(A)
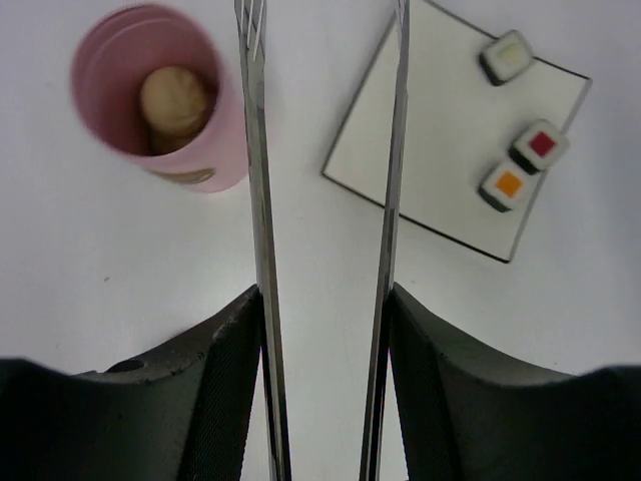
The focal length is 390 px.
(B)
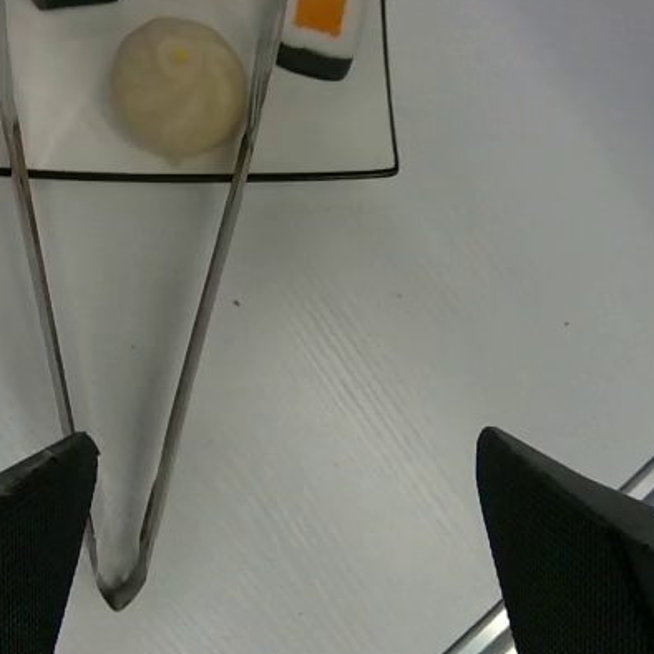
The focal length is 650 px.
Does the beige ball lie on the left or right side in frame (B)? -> left
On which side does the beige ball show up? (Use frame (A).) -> left
